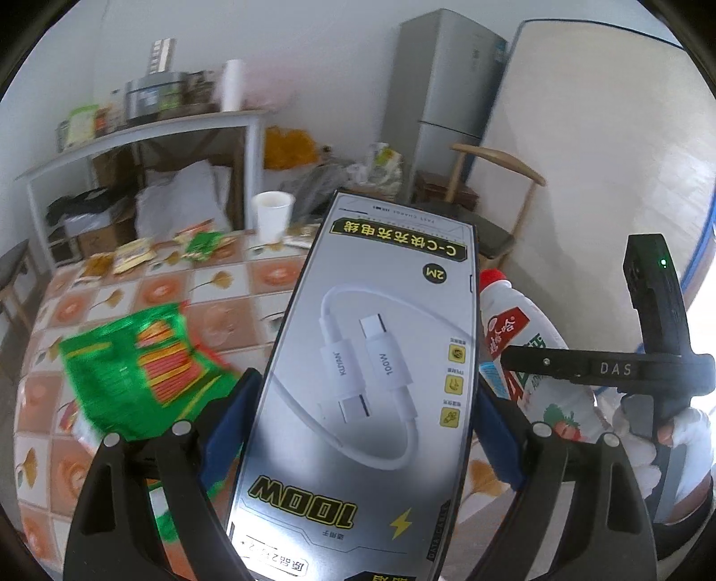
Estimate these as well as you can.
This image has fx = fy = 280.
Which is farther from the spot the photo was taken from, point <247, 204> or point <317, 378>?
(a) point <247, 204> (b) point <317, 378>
a
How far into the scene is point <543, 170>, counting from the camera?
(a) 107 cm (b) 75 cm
a
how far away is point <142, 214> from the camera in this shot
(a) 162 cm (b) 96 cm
b
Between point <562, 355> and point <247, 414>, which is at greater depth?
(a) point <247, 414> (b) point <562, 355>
b
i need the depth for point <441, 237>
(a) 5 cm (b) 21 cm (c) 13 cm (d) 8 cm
c
